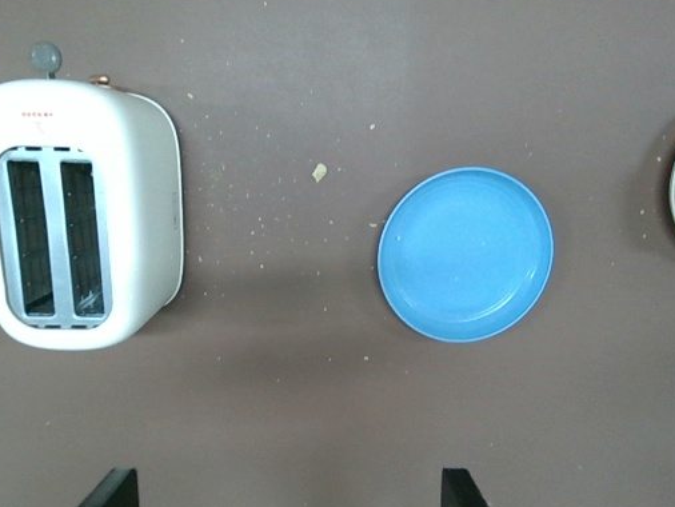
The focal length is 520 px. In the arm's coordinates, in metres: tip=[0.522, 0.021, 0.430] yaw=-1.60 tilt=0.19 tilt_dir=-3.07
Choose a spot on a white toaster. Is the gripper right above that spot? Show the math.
White toaster: pixel (75, 231)
Going straight down, the gripper lands at: (306, 235)
Offset right in the image ~ -0.195 m
Offset up in the image ~ 0.034 m
Image right, in the arm's axes = (cos(yaw), sin(yaw)) = (cos(-1.60), sin(-1.60)) = (-0.029, -1.000)
Image up, in the arm's axes = (-sin(yaw), cos(yaw)) = (1.000, -0.029)
Move = offset right * image right + offset up * image up = -0.195 * (-0.029, -1.000) + 0.034 * (1.000, -0.029) = (0.040, 0.194) m
Target = tip + move = (0.522, 0.021) + (0.040, 0.194) = (0.562, 0.215) m
Length of the move = sqrt(0.040**2 + 0.194**2) = 0.198 m
Lined up (within 0.02 m)? 0.198 >= 0.02, so no
